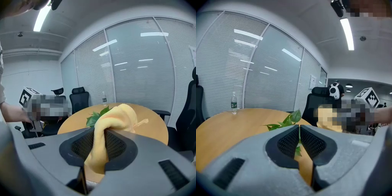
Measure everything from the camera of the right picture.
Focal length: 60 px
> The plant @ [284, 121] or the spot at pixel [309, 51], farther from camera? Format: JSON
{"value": "spot at pixel [309, 51]"}
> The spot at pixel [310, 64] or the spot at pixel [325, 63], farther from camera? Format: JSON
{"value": "spot at pixel [325, 63]"}
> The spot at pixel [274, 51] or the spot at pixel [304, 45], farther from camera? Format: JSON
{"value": "spot at pixel [304, 45]"}
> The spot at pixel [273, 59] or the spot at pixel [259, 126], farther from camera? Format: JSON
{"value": "spot at pixel [273, 59]"}
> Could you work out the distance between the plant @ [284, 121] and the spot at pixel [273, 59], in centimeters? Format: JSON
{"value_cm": 116.2}
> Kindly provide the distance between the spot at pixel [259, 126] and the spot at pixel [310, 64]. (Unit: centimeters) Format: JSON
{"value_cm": 203.2}
